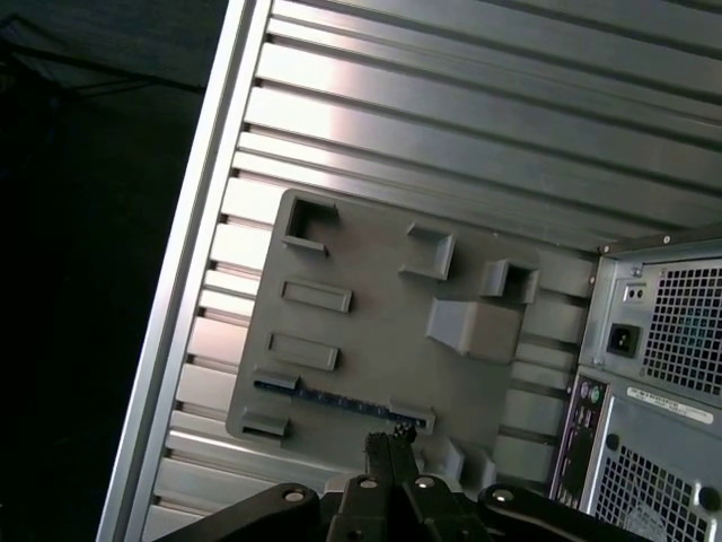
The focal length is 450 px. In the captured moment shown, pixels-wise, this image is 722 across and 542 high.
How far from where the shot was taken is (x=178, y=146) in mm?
1193

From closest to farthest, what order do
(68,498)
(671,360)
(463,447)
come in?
(671,360) → (463,447) → (68,498)

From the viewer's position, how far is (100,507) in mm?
1154

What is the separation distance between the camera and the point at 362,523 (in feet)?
0.308

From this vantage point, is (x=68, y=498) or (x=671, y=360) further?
(x=68, y=498)

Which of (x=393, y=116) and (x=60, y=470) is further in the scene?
(x=60, y=470)

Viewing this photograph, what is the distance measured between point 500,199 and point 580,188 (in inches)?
2.76

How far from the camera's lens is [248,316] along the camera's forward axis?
37.0 centimetres

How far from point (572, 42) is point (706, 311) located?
0.828ft

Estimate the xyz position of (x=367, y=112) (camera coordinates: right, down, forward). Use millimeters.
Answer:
(7, -140, 378)

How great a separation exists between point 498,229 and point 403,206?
8.3 cm

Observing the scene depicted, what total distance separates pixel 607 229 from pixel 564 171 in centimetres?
6.2

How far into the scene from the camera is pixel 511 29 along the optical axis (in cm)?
38.1

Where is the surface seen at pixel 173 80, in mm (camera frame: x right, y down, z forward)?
(-507, -534, 1208)

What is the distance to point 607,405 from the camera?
0.312 meters

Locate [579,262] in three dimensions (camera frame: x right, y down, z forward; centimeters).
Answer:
(18.6, -1.2, 37.7)

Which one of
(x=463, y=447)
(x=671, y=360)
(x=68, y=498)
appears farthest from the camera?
(x=68, y=498)

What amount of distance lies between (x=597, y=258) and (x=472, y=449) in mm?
193

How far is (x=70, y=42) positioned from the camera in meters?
1.208

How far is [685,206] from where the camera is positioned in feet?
1.247

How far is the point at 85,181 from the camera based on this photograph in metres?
1.184

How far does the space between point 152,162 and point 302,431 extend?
3.492ft

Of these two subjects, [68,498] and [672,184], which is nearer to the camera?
[672,184]
